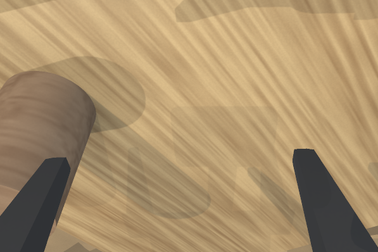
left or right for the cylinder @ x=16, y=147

Left

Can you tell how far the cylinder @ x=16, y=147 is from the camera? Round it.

~0.13 metres

